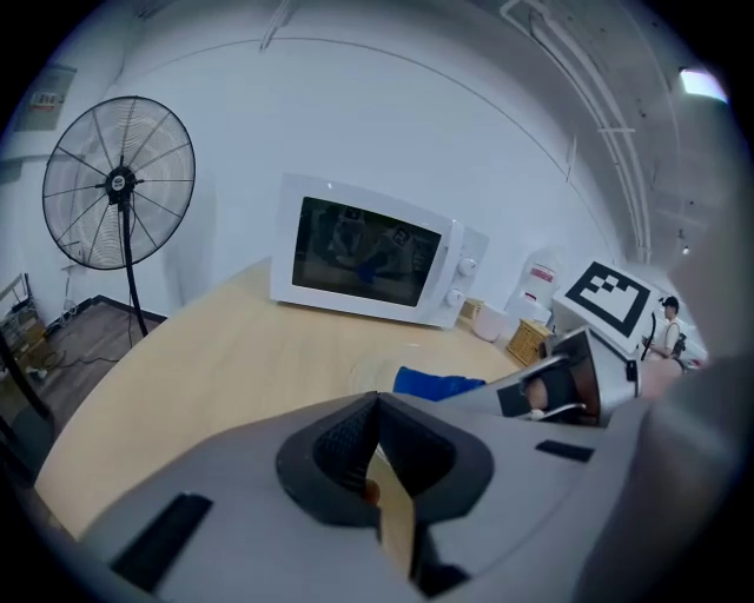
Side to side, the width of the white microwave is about 9.3 inches.
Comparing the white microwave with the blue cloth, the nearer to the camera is the blue cloth.
